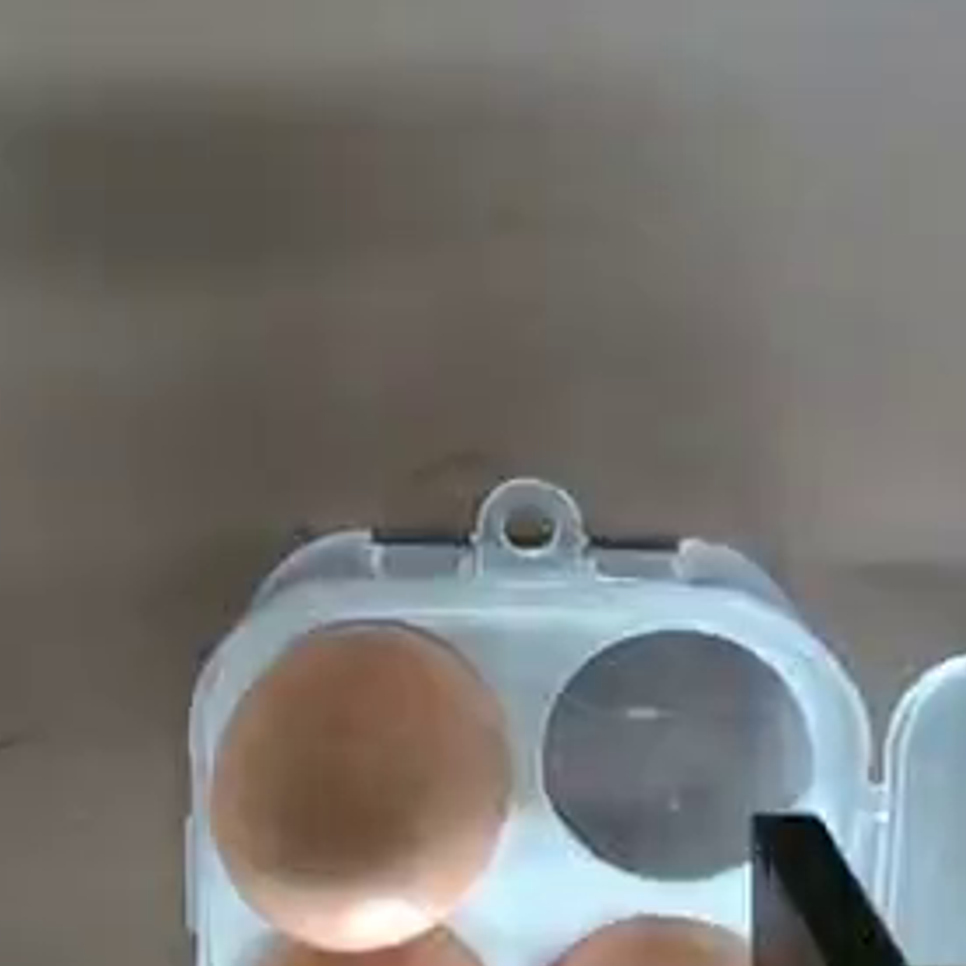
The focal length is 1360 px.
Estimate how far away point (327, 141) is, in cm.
21.9
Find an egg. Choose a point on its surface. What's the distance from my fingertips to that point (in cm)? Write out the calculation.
Where the fingertips would meet: pixel (364, 827), depth ≈ 15.6 cm
Egg: pixel (358, 785), depth ≈ 18.4 cm
Ahead = object depth - fingertip depth = 18.4 - 15.6 = 2.8 cm
Right of the fingertips ≈ -0.2 cm
Down from the fingertips ≈ 0.4 cm
Total distance = √(ahead² + right² + down²) = √(2.8² + (-0.2)² + 0.4²) = 2.8 cm
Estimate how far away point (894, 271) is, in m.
0.219
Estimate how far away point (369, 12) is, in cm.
21.5
